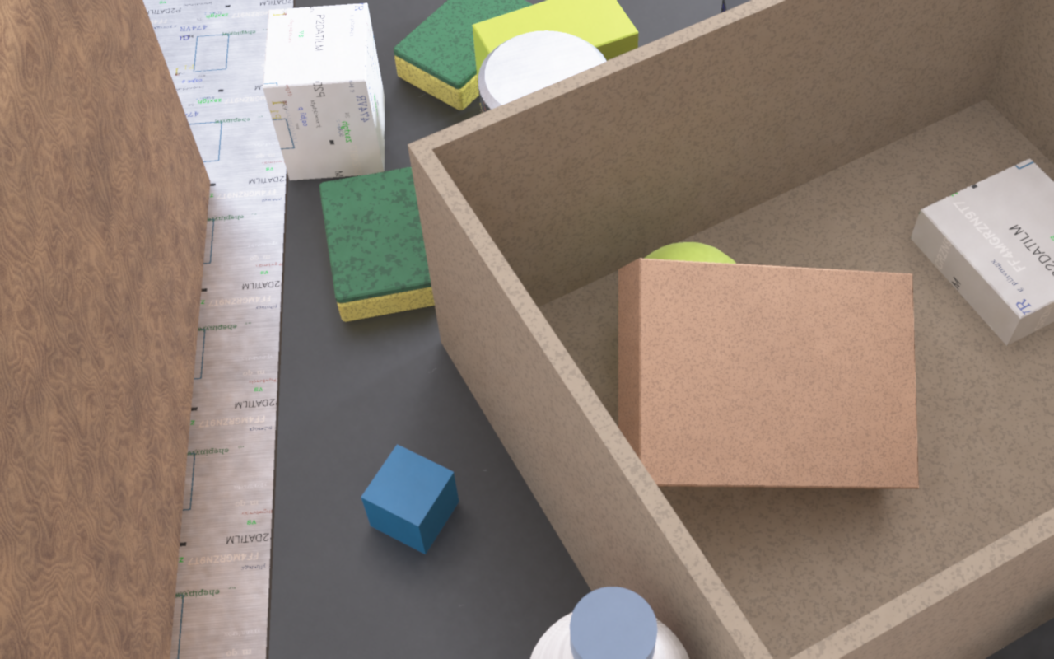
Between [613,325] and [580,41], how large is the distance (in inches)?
6.42

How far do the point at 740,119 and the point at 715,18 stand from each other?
81 millimetres

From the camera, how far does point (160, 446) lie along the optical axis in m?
1.369

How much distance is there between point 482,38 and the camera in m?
0.774

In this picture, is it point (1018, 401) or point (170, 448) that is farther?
point (170, 448)

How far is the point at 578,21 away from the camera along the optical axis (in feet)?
2.555

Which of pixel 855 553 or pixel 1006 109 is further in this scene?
pixel 1006 109

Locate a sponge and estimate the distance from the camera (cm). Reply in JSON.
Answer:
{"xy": [449, 49], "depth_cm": 83.6}

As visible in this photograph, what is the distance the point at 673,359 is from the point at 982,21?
31.1 centimetres

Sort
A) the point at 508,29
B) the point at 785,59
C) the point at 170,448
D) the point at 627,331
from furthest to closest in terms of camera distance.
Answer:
the point at 170,448, the point at 508,29, the point at 785,59, the point at 627,331

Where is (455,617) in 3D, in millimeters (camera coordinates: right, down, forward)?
(-36, 146, 646)

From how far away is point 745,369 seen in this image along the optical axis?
625 millimetres

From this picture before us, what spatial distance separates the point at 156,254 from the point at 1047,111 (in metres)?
0.973

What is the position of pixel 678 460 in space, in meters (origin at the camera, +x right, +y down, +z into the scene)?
(0.073, 0.063, 0.611)

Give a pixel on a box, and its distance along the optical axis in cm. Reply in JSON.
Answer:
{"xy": [325, 91], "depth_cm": 74.8}

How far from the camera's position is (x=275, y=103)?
754 millimetres

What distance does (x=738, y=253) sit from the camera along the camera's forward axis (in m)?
0.763

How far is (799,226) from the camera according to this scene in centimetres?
77.3

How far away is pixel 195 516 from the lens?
1.432 meters
